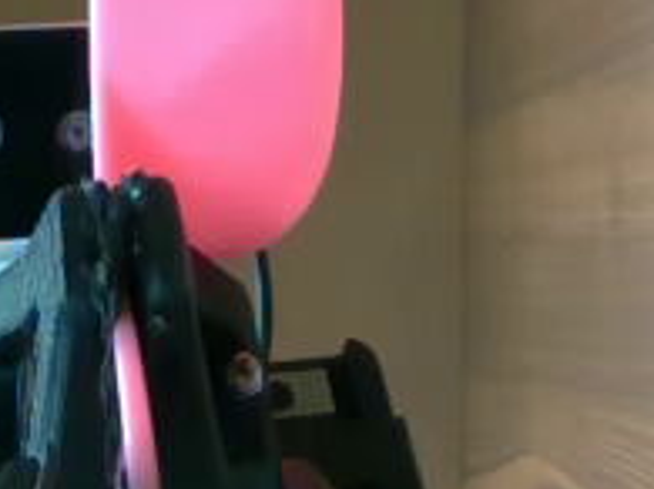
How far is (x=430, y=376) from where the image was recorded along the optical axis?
1006mm

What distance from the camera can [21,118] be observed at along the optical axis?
0.194 metres

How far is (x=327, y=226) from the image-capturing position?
983mm

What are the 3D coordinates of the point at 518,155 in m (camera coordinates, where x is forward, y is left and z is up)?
(0.903, -0.149, 0.074)

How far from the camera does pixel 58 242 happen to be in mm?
103

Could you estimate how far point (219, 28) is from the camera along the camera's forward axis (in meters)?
0.119

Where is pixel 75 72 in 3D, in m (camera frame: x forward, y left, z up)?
(0.197, 0.047, 0.032)

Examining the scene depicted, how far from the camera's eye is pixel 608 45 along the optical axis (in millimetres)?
769

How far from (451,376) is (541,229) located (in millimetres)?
200

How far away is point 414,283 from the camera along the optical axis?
1000 mm

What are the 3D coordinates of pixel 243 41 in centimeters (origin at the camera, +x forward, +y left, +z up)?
(11.9, 0.9, 2.2)

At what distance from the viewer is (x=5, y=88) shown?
194 mm

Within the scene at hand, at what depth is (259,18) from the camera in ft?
0.393
